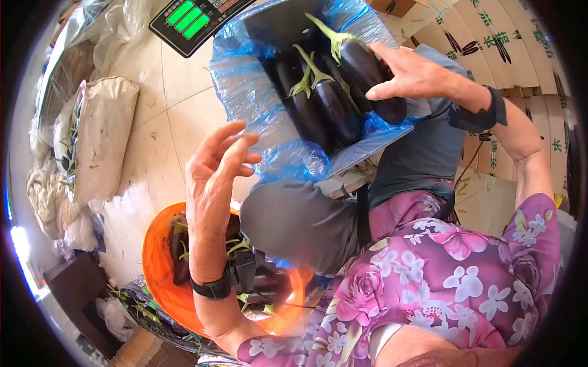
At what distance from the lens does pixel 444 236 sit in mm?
178

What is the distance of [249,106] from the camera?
32.9 cm

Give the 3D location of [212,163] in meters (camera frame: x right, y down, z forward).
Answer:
(-0.098, -0.011, 0.208)

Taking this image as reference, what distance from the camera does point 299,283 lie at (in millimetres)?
414

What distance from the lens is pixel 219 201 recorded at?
0.181 m

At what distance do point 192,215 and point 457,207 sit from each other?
1.119 meters

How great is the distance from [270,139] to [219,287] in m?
0.249

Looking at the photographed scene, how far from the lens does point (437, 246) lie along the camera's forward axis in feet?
0.591

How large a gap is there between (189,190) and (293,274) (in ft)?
1.165

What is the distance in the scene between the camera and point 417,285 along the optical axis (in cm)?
16.1

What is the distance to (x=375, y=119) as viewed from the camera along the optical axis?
0.329 meters

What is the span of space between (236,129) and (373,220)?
0.955 ft

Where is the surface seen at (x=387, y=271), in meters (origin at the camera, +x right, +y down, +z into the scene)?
(0.124, 0.132, 0.206)

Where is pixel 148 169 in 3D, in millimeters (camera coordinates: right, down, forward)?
(-688, -17, 683)

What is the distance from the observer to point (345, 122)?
1.188 feet

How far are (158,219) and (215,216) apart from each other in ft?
1.551

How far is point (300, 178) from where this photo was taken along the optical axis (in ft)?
1.115

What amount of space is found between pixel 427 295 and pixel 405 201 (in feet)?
0.675
